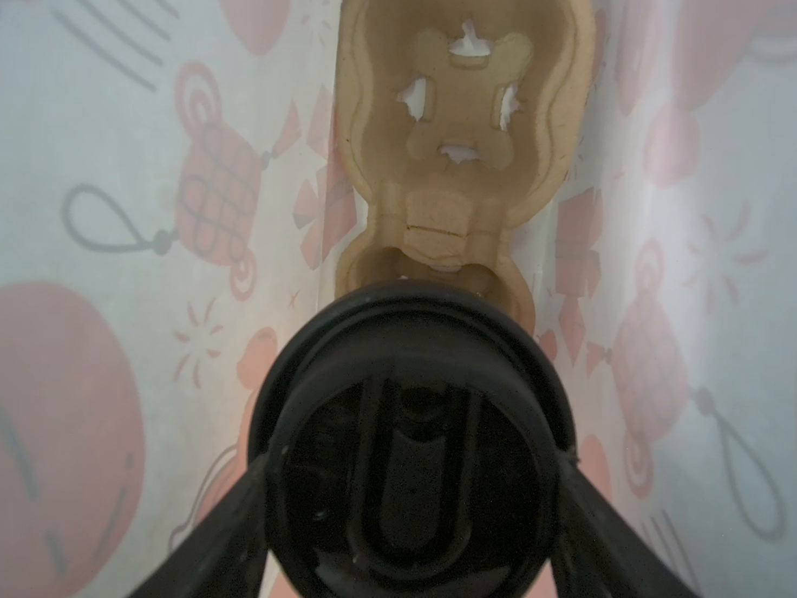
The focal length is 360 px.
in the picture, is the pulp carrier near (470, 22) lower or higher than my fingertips Higher.
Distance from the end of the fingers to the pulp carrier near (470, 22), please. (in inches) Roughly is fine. 7
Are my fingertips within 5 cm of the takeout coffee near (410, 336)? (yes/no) Yes.
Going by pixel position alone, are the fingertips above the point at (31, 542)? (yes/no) Yes.
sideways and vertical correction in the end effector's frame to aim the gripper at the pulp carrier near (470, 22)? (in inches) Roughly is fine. right by 1, then up by 4
